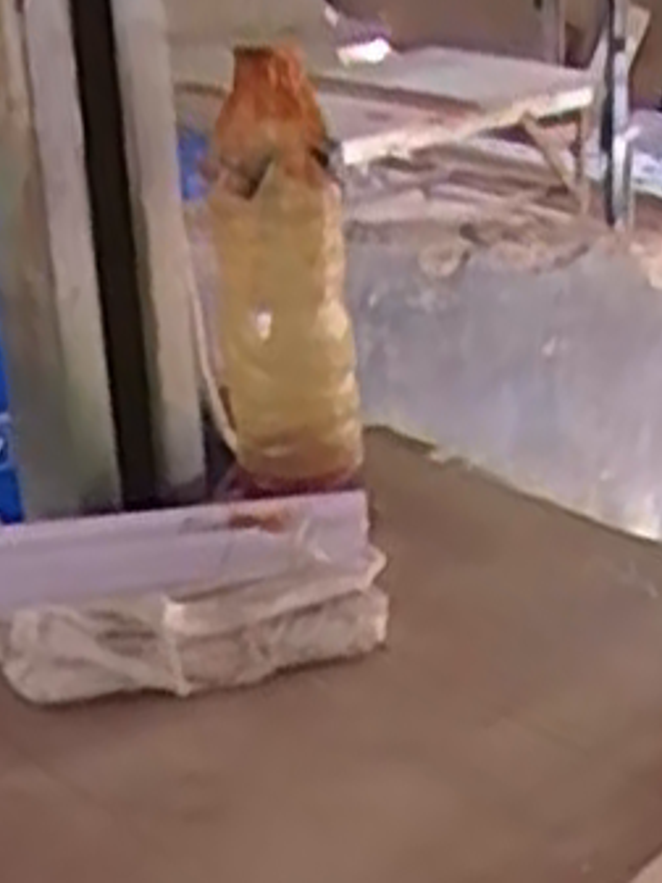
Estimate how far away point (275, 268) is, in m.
1.109
